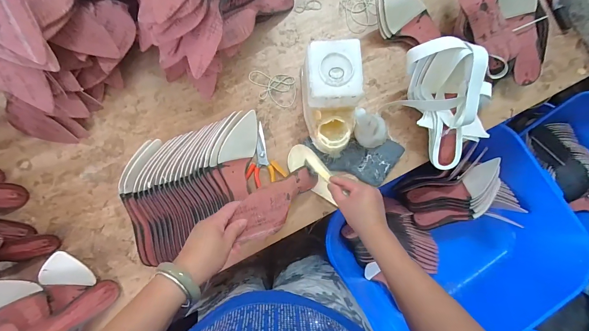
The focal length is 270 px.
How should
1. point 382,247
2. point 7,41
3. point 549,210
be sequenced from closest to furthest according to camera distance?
point 382,247 < point 7,41 < point 549,210

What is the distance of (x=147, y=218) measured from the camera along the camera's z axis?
1.768 feet

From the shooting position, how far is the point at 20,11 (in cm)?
44.6

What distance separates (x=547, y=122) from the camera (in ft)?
3.792

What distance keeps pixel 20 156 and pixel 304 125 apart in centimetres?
62.3

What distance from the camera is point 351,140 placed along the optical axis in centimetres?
60.9

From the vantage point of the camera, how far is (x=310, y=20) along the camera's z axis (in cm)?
63.8

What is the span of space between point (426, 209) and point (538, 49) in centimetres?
44.4

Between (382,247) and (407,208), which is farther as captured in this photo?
(407,208)

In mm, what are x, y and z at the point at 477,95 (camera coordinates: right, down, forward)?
(328, -126, 489)

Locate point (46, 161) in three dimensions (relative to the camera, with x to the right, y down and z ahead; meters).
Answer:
(-0.545, -0.009, 0.599)

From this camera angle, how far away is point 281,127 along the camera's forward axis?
618 mm

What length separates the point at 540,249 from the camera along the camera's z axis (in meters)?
0.787

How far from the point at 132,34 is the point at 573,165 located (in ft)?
5.284

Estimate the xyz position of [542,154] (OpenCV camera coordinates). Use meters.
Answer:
(1.012, -0.045, 1.114)

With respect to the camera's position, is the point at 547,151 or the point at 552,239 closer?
the point at 552,239

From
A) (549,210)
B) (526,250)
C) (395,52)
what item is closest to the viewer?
(395,52)

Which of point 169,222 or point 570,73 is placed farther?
point 570,73

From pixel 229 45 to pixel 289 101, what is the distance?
170 millimetres

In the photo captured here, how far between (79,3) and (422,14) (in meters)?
0.686

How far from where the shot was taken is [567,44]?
64.6 cm

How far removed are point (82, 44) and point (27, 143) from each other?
27.0 centimetres

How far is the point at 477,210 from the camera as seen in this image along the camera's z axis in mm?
764
